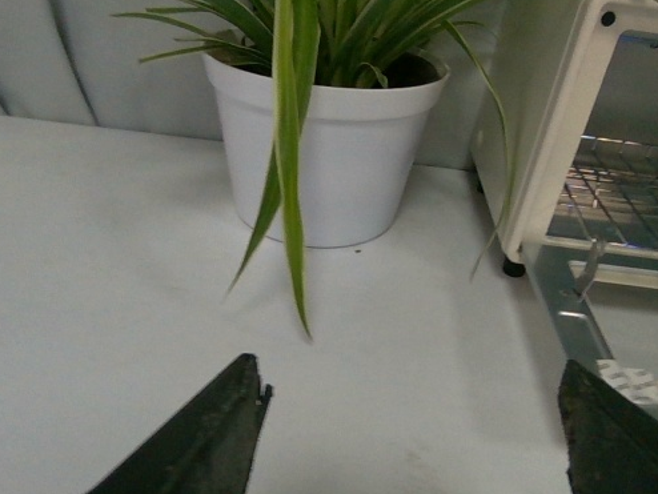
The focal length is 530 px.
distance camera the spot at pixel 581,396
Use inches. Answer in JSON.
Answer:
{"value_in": 3.4}
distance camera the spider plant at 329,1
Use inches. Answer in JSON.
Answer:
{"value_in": 13.9}
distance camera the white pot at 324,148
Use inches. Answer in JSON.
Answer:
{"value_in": 13.9}
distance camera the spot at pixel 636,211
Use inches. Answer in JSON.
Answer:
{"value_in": 15.7}
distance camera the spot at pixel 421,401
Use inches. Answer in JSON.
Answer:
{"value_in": 11.4}
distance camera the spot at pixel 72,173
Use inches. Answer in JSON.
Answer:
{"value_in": 19.4}
